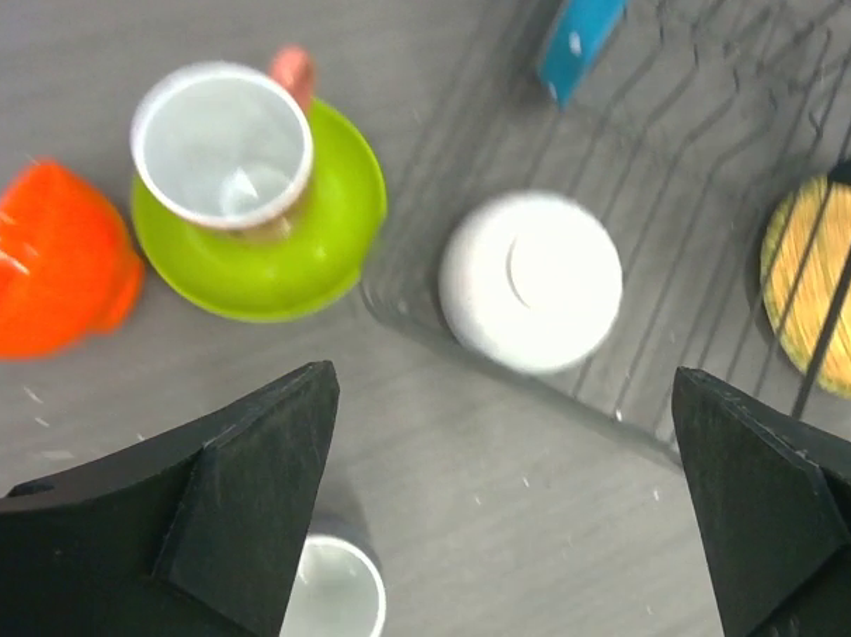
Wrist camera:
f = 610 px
Question: Keeping the gripper fixed, which way in the image must the orange bowl seen at (x=42, y=260) be moved to line up with it: left or right?
Answer: right

Question: In the camera's frame, what displacement brings the orange bowl seen at (x=42, y=260) to where the lime-green plate seen at (x=325, y=239) is? Give left/right, up/down and forward/back. In m, please. No need to be exact. Positive means left and down and forward.
Answer: [-0.10, -0.02, 0.12]

Question: To get to the pink mug seen at (x=225, y=145) in this view, which way must the orange bowl seen at (x=42, y=260) slide, left or right?
Answer: right

